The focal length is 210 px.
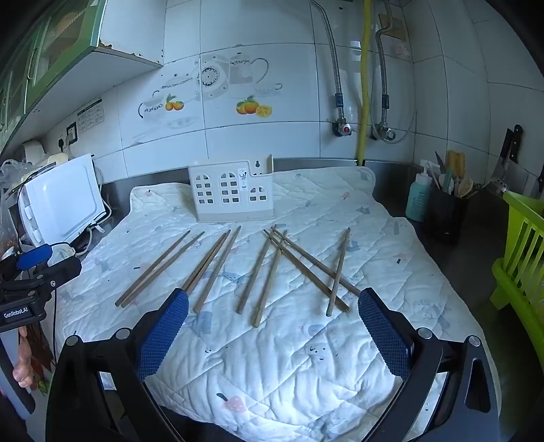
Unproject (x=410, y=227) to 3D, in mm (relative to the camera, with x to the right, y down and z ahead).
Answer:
(297, -8, 377)

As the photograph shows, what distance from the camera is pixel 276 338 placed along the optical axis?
21.8 centimetres

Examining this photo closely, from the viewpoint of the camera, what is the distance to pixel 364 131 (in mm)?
510

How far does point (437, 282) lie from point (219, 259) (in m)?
0.381

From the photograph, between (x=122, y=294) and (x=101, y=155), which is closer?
(x=122, y=294)

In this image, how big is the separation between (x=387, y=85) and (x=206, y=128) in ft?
1.841

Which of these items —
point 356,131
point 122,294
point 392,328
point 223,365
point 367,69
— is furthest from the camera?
point 356,131

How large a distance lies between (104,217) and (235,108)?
60.1cm

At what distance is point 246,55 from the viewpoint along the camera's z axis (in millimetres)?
431

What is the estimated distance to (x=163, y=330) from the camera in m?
0.075

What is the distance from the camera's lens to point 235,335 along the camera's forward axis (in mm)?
223

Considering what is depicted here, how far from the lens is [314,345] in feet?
0.671

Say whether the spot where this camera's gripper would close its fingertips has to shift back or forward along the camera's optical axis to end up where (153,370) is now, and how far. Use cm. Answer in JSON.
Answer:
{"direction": "back", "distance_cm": 6.9}

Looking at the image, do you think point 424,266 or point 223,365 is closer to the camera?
point 223,365

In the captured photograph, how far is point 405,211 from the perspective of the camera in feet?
1.666

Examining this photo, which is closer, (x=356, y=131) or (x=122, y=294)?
(x=122, y=294)

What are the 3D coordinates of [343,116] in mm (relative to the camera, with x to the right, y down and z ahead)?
(195, -310, 482)

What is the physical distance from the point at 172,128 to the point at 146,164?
0.526 feet

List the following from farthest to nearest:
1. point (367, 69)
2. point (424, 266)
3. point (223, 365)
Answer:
1. point (367, 69)
2. point (424, 266)
3. point (223, 365)

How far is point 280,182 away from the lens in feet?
1.909

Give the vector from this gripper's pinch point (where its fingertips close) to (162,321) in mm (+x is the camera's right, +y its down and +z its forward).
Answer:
(-49, 3, -53)

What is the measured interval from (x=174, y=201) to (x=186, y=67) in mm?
427

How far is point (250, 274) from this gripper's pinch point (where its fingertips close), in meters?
0.198

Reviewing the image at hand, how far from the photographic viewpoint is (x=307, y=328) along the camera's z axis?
228 mm

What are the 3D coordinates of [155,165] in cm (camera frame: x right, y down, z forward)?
(-38.4, -21.9, 59.5)

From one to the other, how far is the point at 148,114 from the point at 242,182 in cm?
42.9

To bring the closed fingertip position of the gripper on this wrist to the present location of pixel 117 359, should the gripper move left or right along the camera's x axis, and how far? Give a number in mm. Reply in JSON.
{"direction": "left", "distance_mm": 54}
